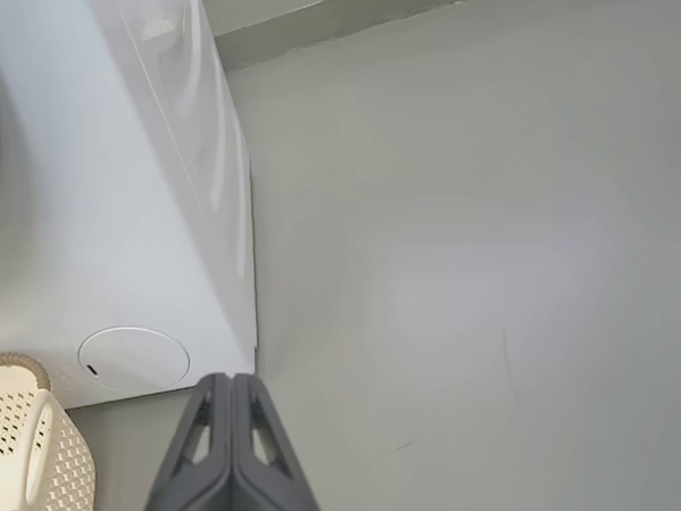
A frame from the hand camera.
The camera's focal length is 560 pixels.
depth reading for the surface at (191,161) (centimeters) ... 43.3
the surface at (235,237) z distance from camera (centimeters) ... 54.1
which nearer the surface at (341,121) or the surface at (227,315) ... surface at (227,315)
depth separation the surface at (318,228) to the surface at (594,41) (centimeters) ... 18.3
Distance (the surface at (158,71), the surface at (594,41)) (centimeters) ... 67.8
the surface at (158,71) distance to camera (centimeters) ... 39.0
